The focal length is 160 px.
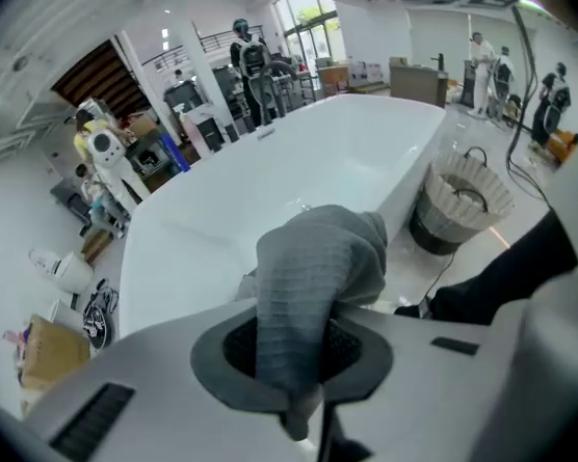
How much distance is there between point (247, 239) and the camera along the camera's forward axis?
2.817ft

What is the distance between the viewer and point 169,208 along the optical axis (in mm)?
585

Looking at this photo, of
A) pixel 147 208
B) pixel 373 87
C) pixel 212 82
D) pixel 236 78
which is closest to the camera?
pixel 147 208

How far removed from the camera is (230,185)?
0.708m

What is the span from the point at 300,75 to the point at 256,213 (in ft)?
10.624

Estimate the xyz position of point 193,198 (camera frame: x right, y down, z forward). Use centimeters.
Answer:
(-43.2, -14.1, 63.3)

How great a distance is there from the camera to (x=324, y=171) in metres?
1.009

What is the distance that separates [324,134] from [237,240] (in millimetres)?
856

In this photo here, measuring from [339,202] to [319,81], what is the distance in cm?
427.1

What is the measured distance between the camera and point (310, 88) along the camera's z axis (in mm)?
2596

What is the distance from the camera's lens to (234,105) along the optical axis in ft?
7.548

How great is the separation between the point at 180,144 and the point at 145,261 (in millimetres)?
2818

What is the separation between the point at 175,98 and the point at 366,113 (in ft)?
9.584

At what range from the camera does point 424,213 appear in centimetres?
60.8

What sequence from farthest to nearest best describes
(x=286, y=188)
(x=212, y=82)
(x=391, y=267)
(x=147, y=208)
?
1. (x=212, y=82)
2. (x=286, y=188)
3. (x=391, y=267)
4. (x=147, y=208)

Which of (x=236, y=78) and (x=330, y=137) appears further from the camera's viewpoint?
(x=236, y=78)

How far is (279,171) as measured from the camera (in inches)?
32.64

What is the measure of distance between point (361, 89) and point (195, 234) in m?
4.969

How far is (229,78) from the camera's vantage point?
74.38 inches

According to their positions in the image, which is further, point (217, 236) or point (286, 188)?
point (286, 188)

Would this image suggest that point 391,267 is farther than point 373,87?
No

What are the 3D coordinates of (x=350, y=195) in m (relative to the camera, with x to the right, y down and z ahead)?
(0.390, -0.219, 0.931)

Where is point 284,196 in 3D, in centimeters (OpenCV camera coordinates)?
(-2.8, -20.6, 92.1)
